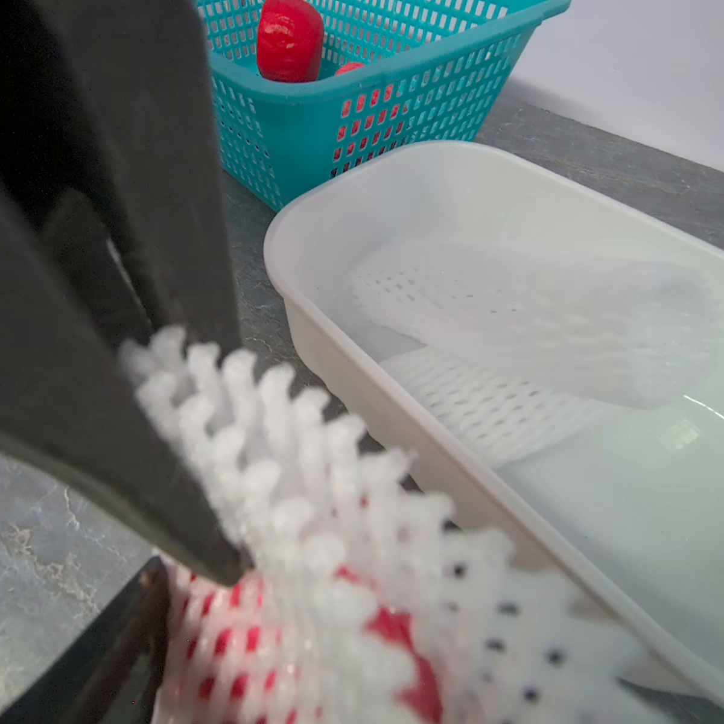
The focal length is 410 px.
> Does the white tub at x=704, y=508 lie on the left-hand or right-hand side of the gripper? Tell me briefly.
Right, I think.
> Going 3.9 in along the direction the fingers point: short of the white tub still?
No
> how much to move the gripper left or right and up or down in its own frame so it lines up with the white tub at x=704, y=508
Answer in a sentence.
Shift 6.7 in right and 1.9 in down.
